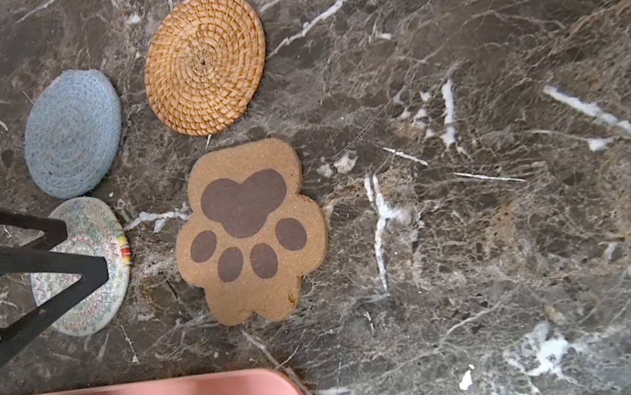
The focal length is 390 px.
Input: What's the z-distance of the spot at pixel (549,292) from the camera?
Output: 22.1 centimetres
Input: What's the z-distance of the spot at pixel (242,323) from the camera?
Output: 27.5 centimetres
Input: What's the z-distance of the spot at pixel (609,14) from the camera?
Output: 23.5 centimetres
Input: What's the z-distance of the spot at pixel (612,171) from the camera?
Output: 22.1 centimetres
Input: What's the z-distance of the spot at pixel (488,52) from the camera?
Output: 25.2 centimetres
